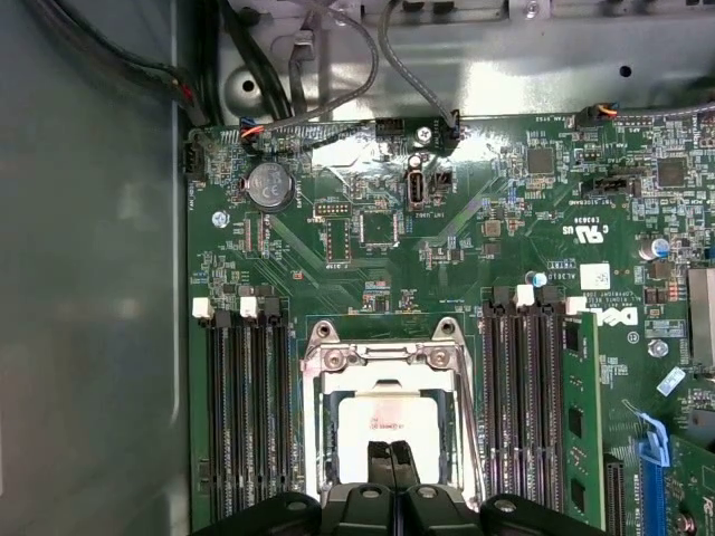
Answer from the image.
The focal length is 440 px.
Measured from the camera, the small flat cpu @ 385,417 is 19 cm away.
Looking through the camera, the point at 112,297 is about 15 cm away.
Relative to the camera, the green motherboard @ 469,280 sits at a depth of 20 cm.
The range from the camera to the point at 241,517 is 10 cm.
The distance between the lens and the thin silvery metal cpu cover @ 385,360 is 19 cm.
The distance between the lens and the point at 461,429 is 19 cm.
